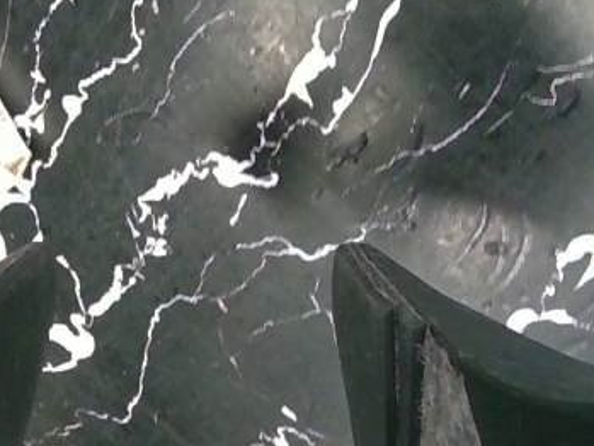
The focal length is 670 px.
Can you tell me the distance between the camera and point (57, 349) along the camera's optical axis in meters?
0.253

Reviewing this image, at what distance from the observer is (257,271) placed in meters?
0.213

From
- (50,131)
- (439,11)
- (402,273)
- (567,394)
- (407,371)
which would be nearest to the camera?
(567,394)

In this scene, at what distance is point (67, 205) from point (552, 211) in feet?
0.497

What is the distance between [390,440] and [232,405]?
138 millimetres

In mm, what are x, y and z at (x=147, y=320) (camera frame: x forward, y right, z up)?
(234, -53, -34)

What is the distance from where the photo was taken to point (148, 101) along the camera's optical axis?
20.0 cm

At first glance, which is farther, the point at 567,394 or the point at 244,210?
the point at 244,210

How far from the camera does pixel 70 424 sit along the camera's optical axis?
0.267 metres

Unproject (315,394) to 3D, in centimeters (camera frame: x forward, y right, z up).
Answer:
(22.5, 0.6, -5.6)

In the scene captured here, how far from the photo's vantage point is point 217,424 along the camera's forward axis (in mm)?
243

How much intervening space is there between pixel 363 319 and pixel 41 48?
142 millimetres

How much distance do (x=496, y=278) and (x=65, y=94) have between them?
14.1 centimetres

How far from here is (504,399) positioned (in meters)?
0.069

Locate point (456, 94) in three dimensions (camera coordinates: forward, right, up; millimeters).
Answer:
(174, 41, 33)

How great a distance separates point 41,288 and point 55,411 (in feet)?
0.506

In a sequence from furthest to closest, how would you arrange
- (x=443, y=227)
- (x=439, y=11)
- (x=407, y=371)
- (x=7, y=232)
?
(x=7, y=232)
(x=443, y=227)
(x=439, y=11)
(x=407, y=371)

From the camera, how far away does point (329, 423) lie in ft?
0.748

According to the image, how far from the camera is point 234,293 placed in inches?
8.60

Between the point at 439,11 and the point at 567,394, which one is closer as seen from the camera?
the point at 567,394

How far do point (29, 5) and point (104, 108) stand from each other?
0.040 meters

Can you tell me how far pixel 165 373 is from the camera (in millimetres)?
241

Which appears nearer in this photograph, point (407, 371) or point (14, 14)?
point (407, 371)
